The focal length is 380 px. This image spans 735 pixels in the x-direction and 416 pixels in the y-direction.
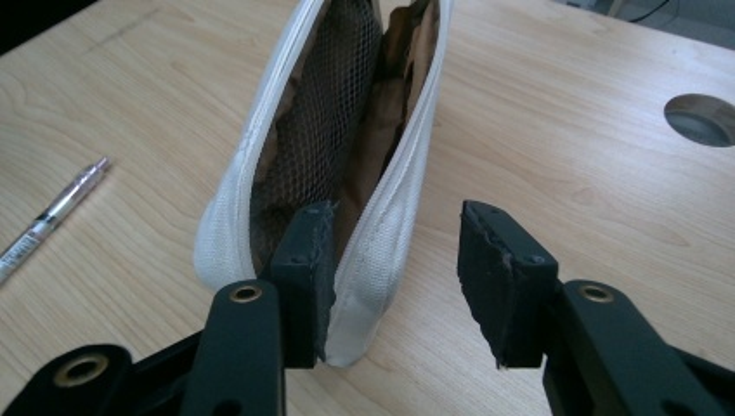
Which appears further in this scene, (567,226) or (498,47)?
(498,47)

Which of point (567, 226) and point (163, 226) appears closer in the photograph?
point (567, 226)

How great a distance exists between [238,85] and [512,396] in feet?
0.96

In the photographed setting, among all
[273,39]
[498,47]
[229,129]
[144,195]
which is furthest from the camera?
[273,39]

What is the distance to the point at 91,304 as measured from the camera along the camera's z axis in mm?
222

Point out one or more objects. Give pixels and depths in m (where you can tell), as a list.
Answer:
- pen (52, 215): 0.248 m
- pouch (260, 163)

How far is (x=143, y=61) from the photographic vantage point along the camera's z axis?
342mm

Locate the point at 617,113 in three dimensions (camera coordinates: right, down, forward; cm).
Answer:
(17.7, -6.6, 26.3)

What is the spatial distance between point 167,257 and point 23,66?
11.19 inches

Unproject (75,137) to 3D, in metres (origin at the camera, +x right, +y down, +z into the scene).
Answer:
(-0.232, -0.056, 0.297)

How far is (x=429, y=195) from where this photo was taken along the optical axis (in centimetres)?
24.1

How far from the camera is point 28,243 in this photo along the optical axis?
0.783 feet

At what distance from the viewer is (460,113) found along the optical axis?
276 mm

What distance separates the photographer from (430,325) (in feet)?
0.65

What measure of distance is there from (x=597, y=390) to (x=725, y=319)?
201 mm

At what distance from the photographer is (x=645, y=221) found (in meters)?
0.22

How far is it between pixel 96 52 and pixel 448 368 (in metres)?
0.41

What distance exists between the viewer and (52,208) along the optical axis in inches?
9.83
